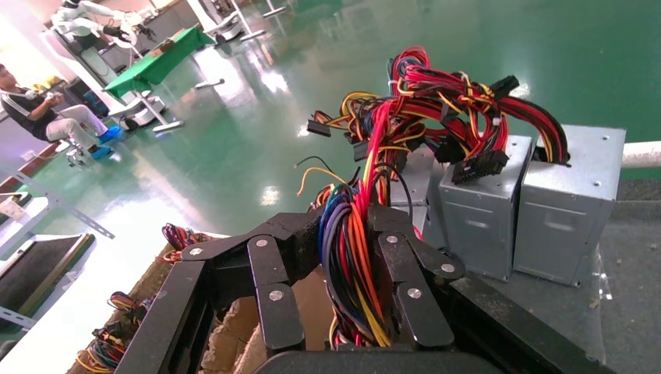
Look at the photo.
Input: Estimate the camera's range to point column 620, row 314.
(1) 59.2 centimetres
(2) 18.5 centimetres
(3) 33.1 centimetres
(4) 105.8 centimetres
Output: 3
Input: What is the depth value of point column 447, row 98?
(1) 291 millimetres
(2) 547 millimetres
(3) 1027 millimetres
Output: 1
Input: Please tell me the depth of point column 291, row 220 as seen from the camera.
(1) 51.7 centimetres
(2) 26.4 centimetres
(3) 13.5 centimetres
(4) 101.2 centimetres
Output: 3
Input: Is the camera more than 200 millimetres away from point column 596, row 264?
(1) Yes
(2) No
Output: 1
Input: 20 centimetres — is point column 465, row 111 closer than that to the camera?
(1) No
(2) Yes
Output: 1
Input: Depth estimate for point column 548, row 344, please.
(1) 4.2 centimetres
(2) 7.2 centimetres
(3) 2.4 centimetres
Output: 2
